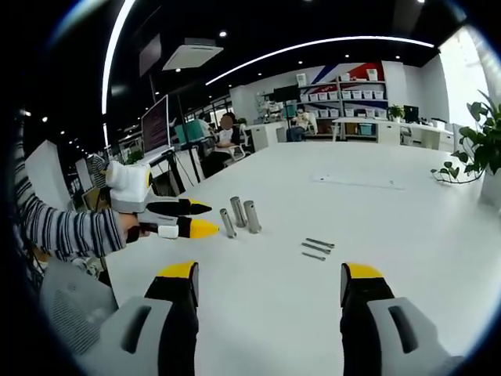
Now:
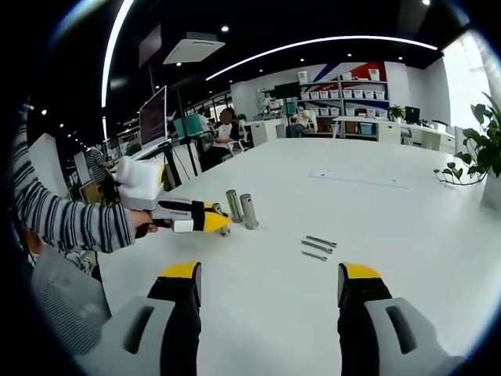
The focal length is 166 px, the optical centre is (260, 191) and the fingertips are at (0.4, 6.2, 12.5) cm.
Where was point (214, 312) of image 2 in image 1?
[214, 314]
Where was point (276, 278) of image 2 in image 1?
[278, 278]
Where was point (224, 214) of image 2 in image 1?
[228, 219]
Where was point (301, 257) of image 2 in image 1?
[301, 258]
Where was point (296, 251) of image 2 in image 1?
[296, 252]
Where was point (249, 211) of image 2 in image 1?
[252, 216]
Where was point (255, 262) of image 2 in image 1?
[258, 264]
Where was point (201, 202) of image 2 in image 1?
[209, 207]
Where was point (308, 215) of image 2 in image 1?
[308, 218]
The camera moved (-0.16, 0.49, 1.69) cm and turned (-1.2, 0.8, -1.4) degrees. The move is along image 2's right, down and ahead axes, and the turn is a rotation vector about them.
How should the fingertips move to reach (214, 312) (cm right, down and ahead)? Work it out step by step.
In image 1: (214, 314)
Lens distortion: too large to triangulate
Estimated depth ~ 15.7 cm
Right of the camera ~ -5.7 cm
Down from the camera ~ 14.8 cm
Offset = (right, down, depth) - fingertips = (-5.7, 14.8, 15.7) - (0.4, 6.2, 12.5) = (-6.1, 8.6, 3.2) cm
Is that point where the fingertips would close? no
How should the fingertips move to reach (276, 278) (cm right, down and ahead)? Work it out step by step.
In image 1: (278, 278)
Lens distortion: small
Without the rotation = (278, 278) rotated by (1.2, -0.8, 1.4) degrees = (273, 274)
Parallax in y = 274 - 278 = -4 px, too small to triangulate
Estimated depth ~ 19.8 cm
Right of the camera ~ 2.1 cm
Down from the camera ~ 11.5 cm
Offset = (right, down, depth) - fingertips = (2.1, 11.5, 19.8) - (0.4, 6.2, 12.5) = (1.7, 5.3, 7.3) cm
Is that point where the fingertips would close? no
